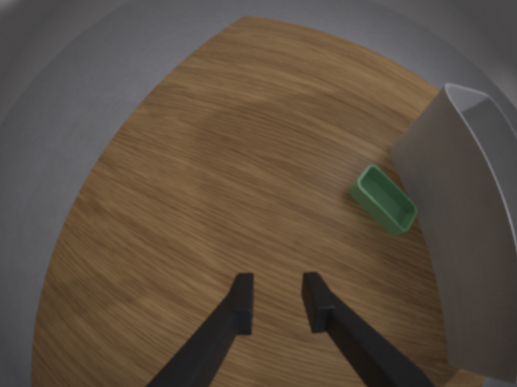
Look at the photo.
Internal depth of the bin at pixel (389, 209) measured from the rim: 19 millimeters
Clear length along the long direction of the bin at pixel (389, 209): 72 millimeters
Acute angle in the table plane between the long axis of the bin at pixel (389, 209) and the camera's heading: 47°
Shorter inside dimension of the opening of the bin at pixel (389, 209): 34 millimeters
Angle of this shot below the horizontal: 68°
